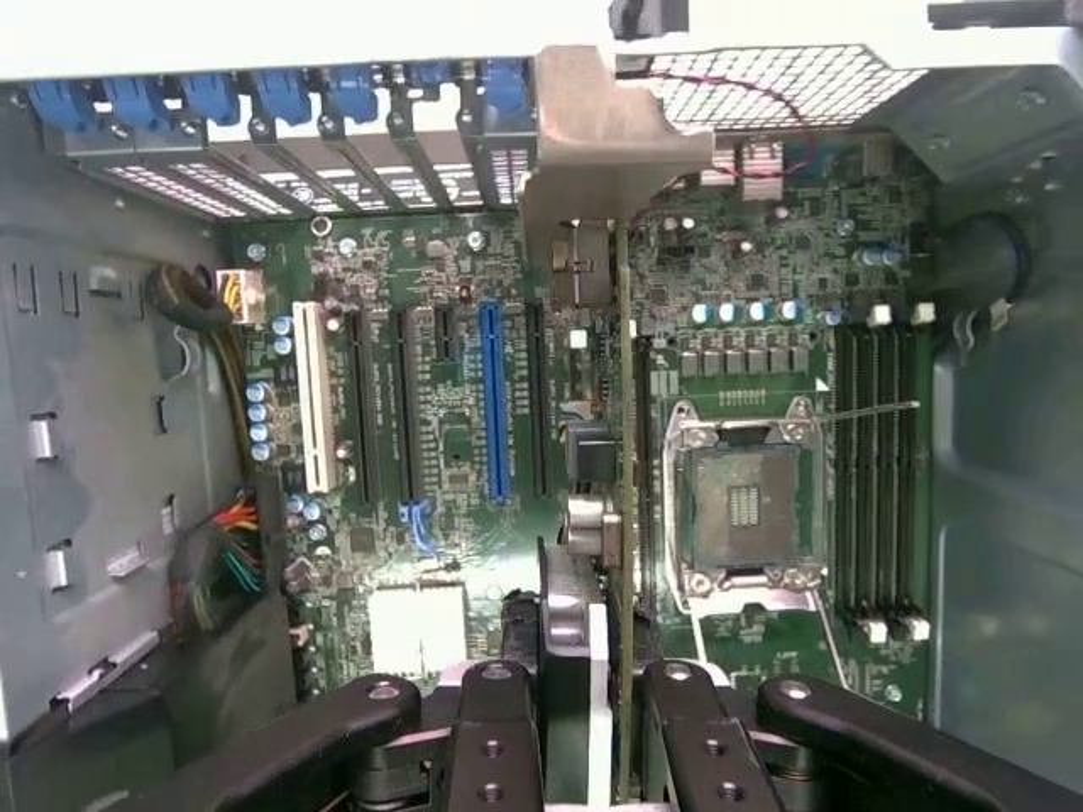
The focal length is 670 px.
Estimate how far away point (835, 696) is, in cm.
9.7
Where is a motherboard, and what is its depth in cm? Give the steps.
Position in the image: (427, 381)
Edge pixels: (253, 438), (928, 443)
Apparent size = √((928 - 253)² + (443 - 438)²) = 675 px
True size ≈ 31.6 cm
Distance = focal length × true size / apparent size = 670 × 31.6 / 675 = 31.4 cm
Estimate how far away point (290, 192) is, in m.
0.257
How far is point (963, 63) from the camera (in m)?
0.170
